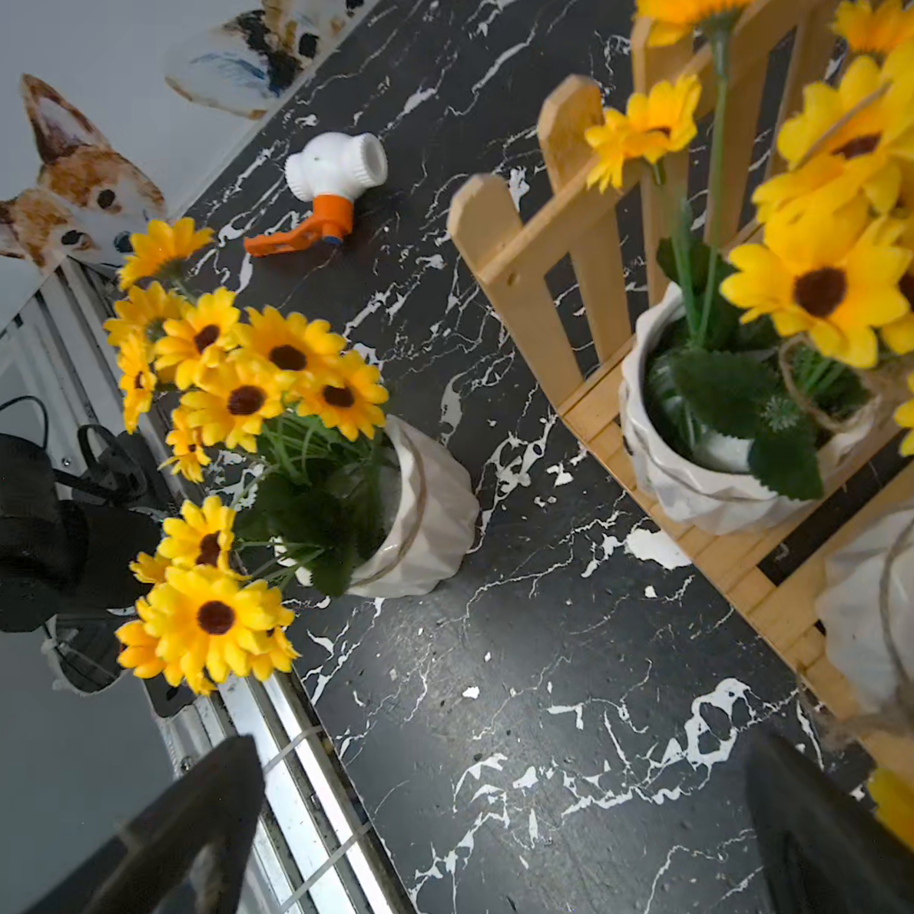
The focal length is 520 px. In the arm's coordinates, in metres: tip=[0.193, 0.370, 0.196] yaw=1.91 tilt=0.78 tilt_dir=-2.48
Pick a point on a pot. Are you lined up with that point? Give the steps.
Pot: at (718, 501)
Going straight down, the gripper lands at: (614, 671)
Error right in the picture ~ 0.049 m
Error up in the picture ~ 0.062 m
Picture right, in the arm's axes = (cos(yaw), sin(yaw)) = (cos(1.91), sin(1.91)) = (-0.333, 0.943)
Picture up, in the arm's axes = (-sin(yaw), cos(yaw)) = (-0.943, -0.333)
Move = error right * picture right + error up * picture up = 0.049 * (-0.333, 0.943) + 0.062 * (-0.943, -0.333) = (-0.075, 0.026) m
Target = tip + move = (0.193, 0.370) + (-0.075, 0.026) = (0.118, 0.396) m
Distance to move = sqrt((-0.075)**2 + 0.026**2) = 0.079 m
Lined up (within 0.02 m)? 0.079 >= 0.02, so no
